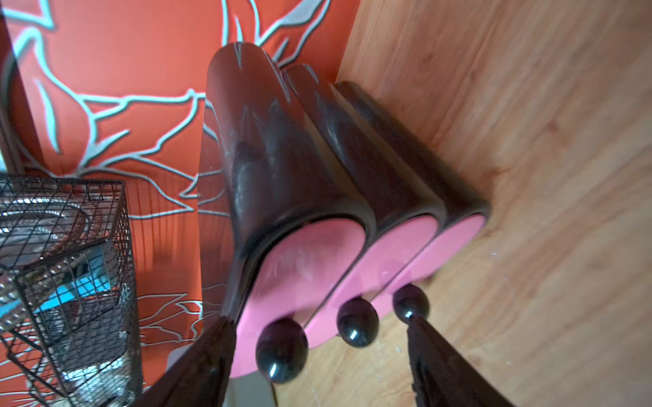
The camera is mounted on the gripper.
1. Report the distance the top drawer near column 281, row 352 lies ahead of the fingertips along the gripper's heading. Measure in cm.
approx. 1.5 cm
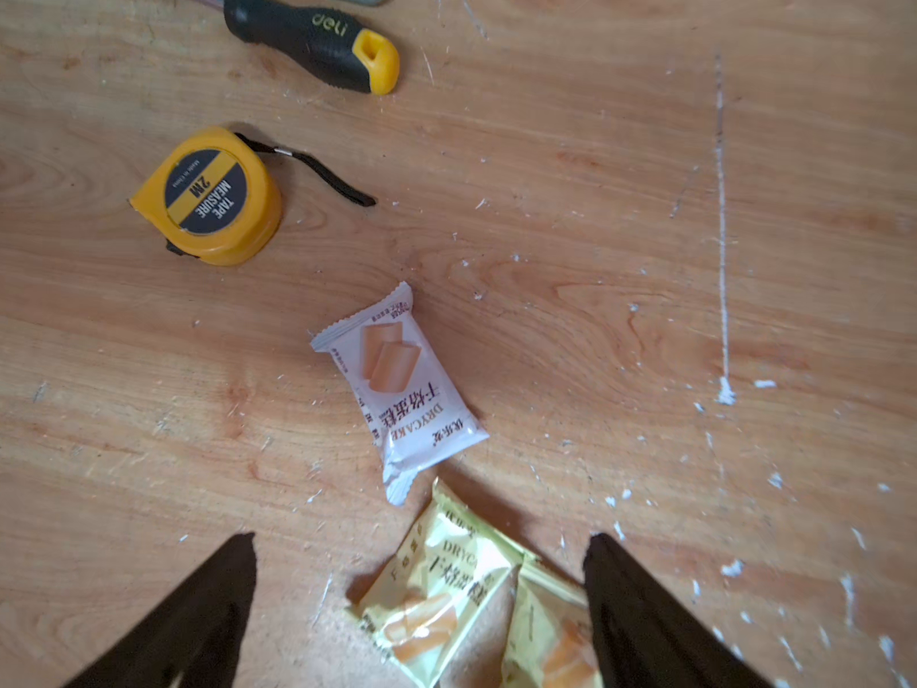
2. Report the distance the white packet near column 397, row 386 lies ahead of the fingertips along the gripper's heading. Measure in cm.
approx. 8.4 cm
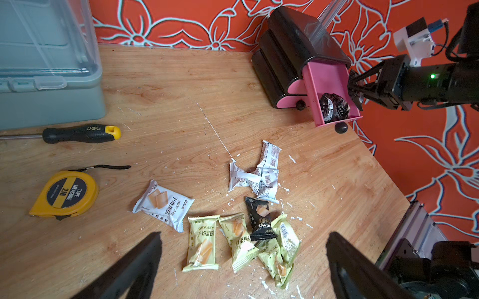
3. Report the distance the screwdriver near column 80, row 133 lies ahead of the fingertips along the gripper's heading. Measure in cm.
approx. 19.0 cm
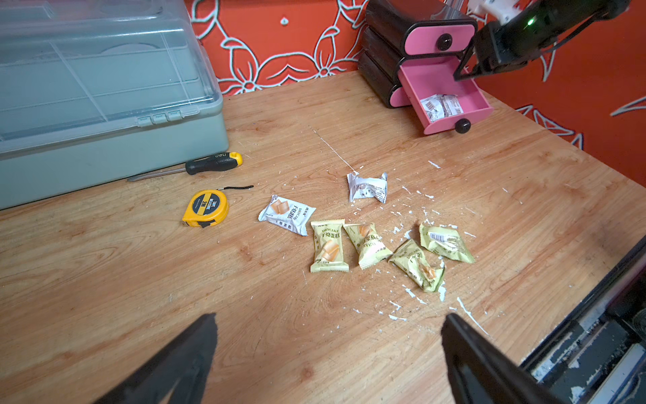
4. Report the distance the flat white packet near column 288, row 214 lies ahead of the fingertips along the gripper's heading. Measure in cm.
approx. 24.8 cm
